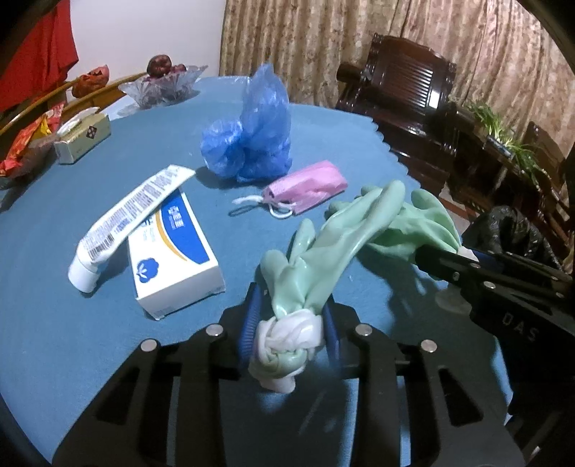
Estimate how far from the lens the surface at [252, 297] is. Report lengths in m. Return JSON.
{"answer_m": 0.102}
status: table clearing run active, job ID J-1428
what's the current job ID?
The current job ID is J-1428.
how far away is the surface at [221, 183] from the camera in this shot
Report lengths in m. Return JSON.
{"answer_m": 0.222}
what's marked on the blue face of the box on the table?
White printed lettering
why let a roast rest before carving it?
Resting lets the juices settle back into the meat so fewer run out when it's cut.
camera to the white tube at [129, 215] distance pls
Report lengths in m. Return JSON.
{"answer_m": 0.136}
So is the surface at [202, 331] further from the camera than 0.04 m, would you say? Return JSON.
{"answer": true}
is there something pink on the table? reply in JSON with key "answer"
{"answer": "yes"}
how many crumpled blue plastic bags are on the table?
There is one crumpled blue plastic bag on the table.
